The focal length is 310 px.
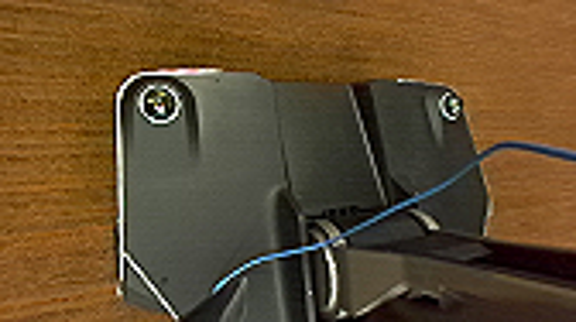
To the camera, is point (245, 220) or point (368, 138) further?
point (368, 138)

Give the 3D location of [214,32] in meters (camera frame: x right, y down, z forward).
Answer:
(-0.185, -0.323, 0.780)

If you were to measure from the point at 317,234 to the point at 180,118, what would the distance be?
0.819ft

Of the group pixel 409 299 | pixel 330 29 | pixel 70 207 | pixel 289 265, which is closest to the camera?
pixel 409 299

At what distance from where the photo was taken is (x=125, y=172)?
1.334 feet

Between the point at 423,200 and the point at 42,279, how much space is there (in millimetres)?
705

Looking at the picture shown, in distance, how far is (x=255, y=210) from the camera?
44.6cm

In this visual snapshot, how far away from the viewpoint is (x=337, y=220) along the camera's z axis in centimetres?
41.8

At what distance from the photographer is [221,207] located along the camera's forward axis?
43.5 cm

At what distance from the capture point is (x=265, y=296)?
419 millimetres

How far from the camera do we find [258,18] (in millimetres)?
815

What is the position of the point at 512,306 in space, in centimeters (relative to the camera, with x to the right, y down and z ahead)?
(13.7, 8.9, 19.0)

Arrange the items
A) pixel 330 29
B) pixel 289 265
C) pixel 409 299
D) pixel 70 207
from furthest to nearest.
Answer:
pixel 330 29 → pixel 70 207 → pixel 289 265 → pixel 409 299

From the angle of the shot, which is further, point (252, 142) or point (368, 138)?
point (368, 138)

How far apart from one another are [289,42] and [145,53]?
0.346 metres

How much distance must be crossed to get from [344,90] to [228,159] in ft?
0.943

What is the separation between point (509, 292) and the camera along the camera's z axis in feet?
0.635

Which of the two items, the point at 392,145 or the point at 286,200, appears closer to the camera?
the point at 286,200

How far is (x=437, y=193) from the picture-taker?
0.576m

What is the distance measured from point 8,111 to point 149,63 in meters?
0.254

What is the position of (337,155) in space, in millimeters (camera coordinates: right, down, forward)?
(89, -9, 557)

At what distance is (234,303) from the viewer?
0.339 feet

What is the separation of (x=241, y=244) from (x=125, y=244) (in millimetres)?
146
